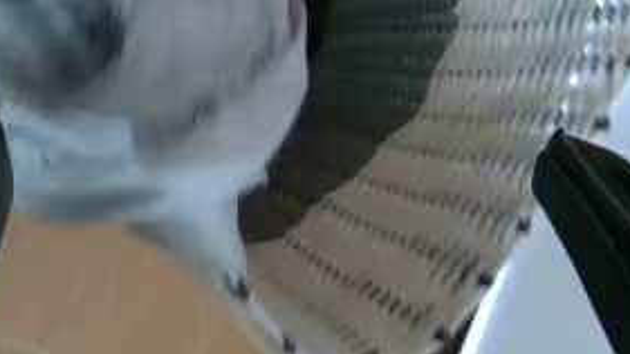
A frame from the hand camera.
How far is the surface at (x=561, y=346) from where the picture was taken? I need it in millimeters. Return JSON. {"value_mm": 810}
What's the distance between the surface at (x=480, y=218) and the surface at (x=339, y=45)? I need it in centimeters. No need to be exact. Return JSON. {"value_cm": 23}
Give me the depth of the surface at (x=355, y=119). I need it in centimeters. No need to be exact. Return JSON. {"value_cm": 54}
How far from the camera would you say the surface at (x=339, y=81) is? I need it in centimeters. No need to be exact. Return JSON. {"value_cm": 58}
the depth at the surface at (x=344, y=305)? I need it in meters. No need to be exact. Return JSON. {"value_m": 0.41}
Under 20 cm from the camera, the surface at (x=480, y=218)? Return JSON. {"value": false}
